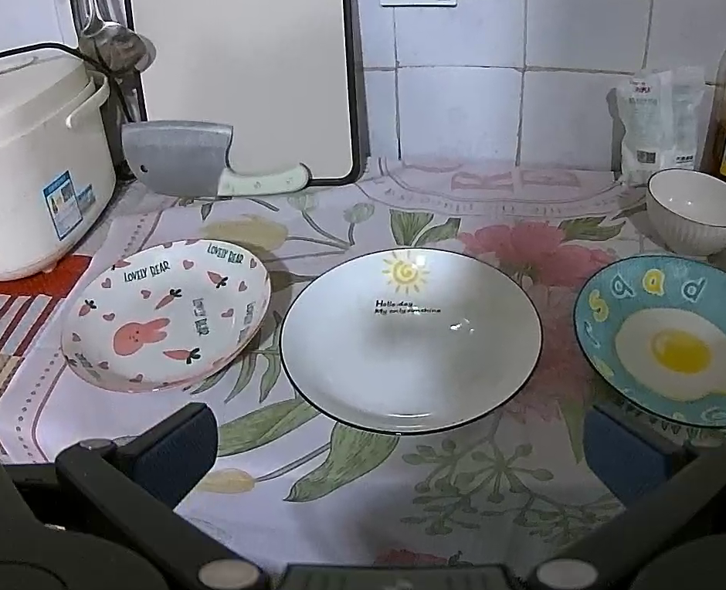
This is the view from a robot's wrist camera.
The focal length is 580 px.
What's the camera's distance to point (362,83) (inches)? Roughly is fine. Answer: 26 in
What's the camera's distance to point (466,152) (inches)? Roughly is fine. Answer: 28 in
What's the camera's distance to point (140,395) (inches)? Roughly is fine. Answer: 18 in
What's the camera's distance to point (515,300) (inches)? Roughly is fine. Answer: 18 in
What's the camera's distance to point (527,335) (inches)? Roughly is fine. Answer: 17 in
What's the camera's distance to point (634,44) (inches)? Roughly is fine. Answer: 23 in
